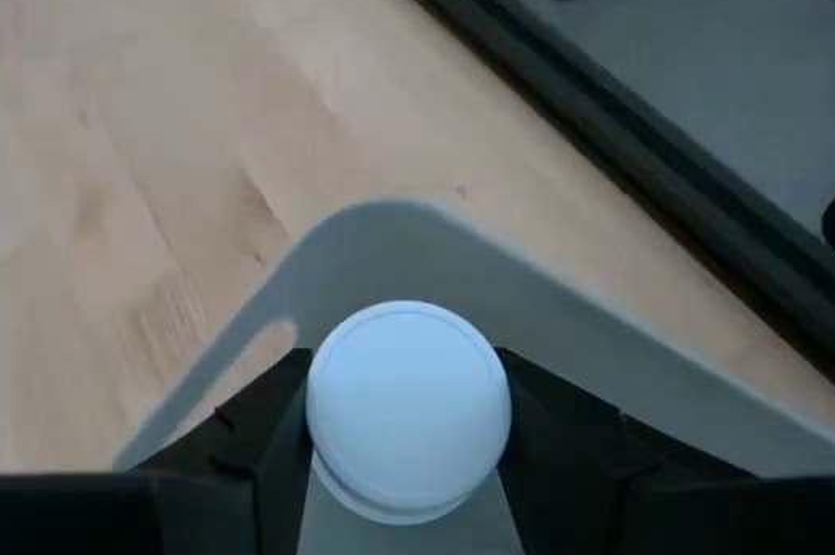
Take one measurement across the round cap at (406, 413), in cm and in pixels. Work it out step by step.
Physical size ≈ 3.4 cm
Edge pixels: (307, 413), (509, 413)
Apparent size = 509 - 307 = 202 px
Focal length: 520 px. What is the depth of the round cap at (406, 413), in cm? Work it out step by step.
Depth = focal length · physical size / apparent size = 520 · 3.4 / 202 = 8.8 cm
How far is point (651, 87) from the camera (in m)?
0.199
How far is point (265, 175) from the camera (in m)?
0.230
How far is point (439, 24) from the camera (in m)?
0.237
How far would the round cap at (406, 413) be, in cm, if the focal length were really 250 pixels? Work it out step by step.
Depth = focal length · physical size / apparent size = 250 · 3.4 / 202 = 4.2 cm
